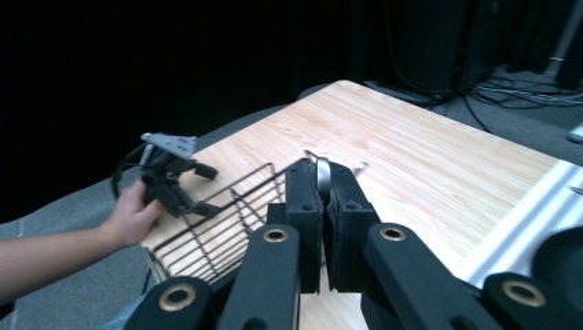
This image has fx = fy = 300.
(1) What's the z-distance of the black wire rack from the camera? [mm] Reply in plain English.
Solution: 438 mm or so.
